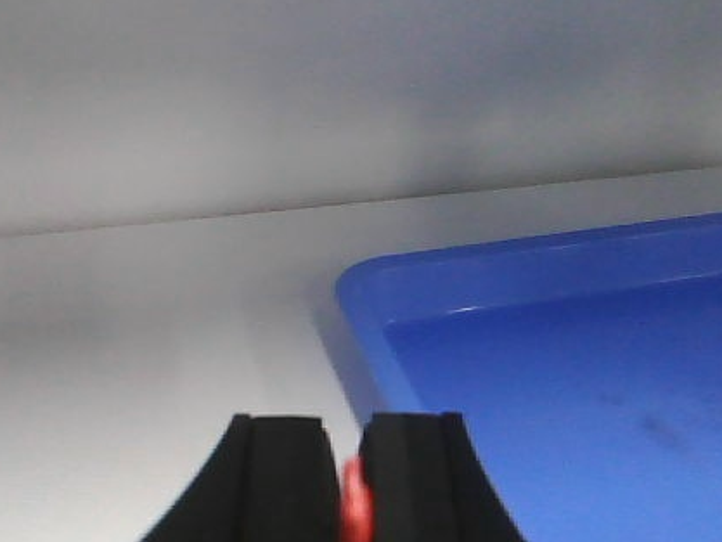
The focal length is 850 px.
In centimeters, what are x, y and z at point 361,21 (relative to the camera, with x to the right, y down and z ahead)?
(0.0, -16.0, 54.5)

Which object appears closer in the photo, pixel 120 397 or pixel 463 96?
pixel 120 397

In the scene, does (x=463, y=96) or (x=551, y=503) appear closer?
(x=551, y=503)

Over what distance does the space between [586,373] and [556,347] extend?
24 millimetres

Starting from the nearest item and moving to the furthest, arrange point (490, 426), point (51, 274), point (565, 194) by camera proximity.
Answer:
point (490, 426) → point (51, 274) → point (565, 194)

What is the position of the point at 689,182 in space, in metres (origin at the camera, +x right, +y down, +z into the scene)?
(0.243, -0.065, 0.634)

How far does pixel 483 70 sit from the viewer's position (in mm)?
582

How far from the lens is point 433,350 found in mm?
429

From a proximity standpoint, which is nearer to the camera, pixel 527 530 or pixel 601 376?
pixel 527 530

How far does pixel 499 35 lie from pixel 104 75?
25.9 centimetres

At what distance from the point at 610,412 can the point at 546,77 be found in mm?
290

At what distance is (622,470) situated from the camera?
35.6cm

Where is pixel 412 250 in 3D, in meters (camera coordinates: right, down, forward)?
(0.033, -0.013, 0.535)

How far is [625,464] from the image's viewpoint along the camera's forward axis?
359 millimetres

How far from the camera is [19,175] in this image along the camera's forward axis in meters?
0.533

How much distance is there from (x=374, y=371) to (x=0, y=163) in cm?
30.2

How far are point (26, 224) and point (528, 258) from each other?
31.9cm

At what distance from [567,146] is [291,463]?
56.0 centimetres

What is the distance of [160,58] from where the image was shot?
0.522 m

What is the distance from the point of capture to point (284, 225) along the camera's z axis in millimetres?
564

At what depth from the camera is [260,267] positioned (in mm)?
512

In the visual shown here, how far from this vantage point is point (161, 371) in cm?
41.9

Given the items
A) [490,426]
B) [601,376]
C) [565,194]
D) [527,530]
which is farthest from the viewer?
[565,194]
